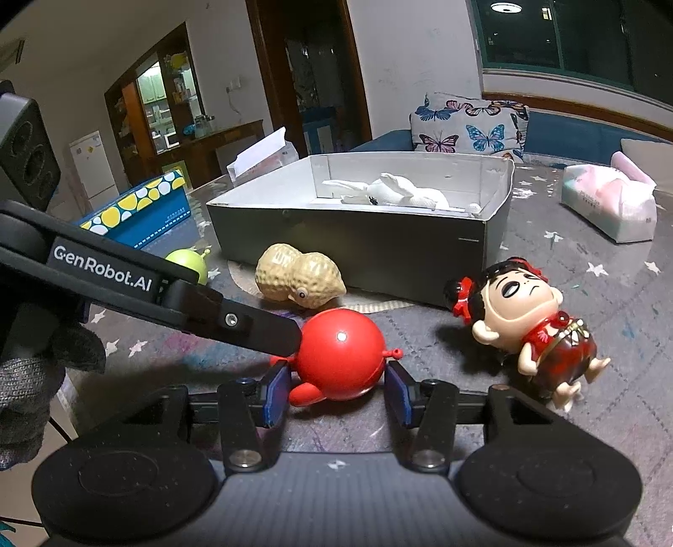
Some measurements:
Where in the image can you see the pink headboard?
not visible
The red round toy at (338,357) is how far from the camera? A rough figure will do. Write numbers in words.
one hundred twenty-eight millimetres
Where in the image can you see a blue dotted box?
(139,215)
